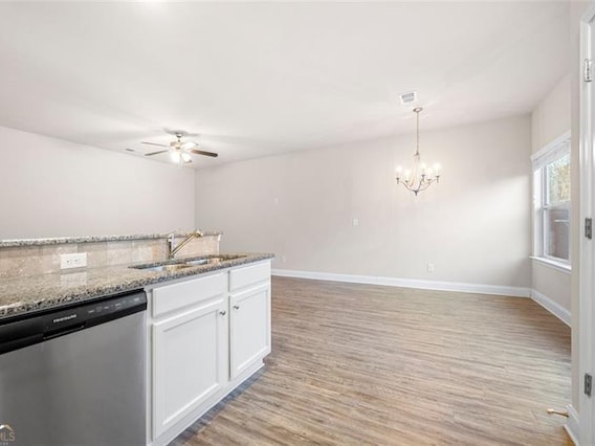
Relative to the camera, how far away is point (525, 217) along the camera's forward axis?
424 centimetres

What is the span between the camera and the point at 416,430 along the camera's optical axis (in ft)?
5.08

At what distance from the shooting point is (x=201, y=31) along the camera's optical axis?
2.22 m

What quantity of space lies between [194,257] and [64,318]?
125cm

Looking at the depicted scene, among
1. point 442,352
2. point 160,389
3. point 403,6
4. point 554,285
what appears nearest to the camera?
point 160,389

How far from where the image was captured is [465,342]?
2.68m

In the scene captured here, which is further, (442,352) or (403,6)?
(442,352)

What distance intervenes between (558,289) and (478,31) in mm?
3091

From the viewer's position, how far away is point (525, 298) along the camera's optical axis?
4.16 meters

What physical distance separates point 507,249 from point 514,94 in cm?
226

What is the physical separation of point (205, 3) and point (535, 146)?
4592mm

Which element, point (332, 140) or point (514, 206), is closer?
point (514, 206)

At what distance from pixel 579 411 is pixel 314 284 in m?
3.95

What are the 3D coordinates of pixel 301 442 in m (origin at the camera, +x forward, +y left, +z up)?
(1.44, -0.01, -1.17)

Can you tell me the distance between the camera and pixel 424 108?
12.5 ft

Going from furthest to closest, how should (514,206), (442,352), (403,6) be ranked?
(514,206)
(442,352)
(403,6)

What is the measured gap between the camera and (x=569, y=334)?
9.43 ft

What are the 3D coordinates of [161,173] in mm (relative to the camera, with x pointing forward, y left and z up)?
(6746, 3500, 1275)

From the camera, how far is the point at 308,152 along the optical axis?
5.87 metres

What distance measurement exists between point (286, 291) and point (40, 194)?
4722 mm

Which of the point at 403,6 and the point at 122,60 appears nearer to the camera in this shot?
the point at 403,6

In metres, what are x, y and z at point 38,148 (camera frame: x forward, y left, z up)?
(4.57, 4.62, 1.33)

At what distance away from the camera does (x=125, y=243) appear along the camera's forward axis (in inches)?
70.4
